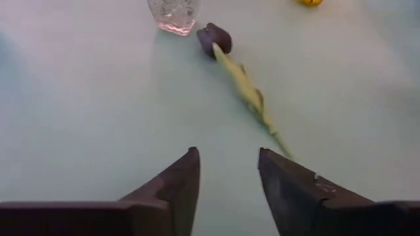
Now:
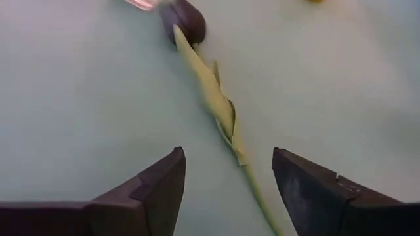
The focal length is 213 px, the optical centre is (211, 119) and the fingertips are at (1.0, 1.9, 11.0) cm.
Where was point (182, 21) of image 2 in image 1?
[215, 38]
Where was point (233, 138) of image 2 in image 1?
[264, 114]
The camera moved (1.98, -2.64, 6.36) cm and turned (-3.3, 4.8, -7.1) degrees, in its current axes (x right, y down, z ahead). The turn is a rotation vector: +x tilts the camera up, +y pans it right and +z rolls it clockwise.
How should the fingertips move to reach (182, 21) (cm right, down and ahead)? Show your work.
In image 1: (215, 38)
Lens distortion: small
Corrected for the turn = (215, 38) rotated by (3.3, -4.8, 7.1) degrees = (208, 24)
Shift in x = 208 - 182 = 26 px
Pixels from centre = 208 - 211 = -3 px
Depth = (focal length × move right - pixels from centre × move ahead) / shift = (213 × 1.98 - (-3) × 6.36) / 26 = (421.74 - (-19.08)) / 26 = 440.82 / 26 = 17.0 cm
Right of the camera = (x - centre x) × depth / focal length = (182 - 211) × 17.0 / 213 = -2.3 cm
Down from the camera = (y - centre y) × depth / focal length = (21 - 119) × 17.0 / 213 = -7.8 cm
Offset = (right, down, depth) - fingertips = (-2.3, -7.8, 17.0) - (1.0, 1.9, 11.0) = (-3.3, -9.7, 6.0) cm
Between the fingers? no
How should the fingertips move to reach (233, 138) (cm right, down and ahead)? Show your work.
In image 1: (264, 114)
Lens distortion: small
Corrected for the turn = (264, 114) rotated by (3.3, -4.8, 7.1) degrees = (246, 107)
Shift in y = 107 - 138 = -31 px
Pixels from centre = 107 - 119 = -12 px
Depth = (focal length × move down - pixels from centre × move ahead) / shift = (213 × (-2.64) - (-12) × 6.36) / (-31) = (-562.32 - (-76.32)) / (-31) = -486 / (-31) = 15.7 cm
Right of the camera = (x - centre x) × depth / focal length = (233 - 211) × 15.7 / 213 = 1.6 cm
Down from the camera = (y - centre y) × depth / focal length = (138 - 119) × 15.7 / 213 = 1.4 cm
Offset = (right, down, depth) - fingertips = (1.6, 1.4, 15.7) - (1.0, 1.9, 11.0) = (0.6, -0.5, 4.7) cm
Between the fingers? no
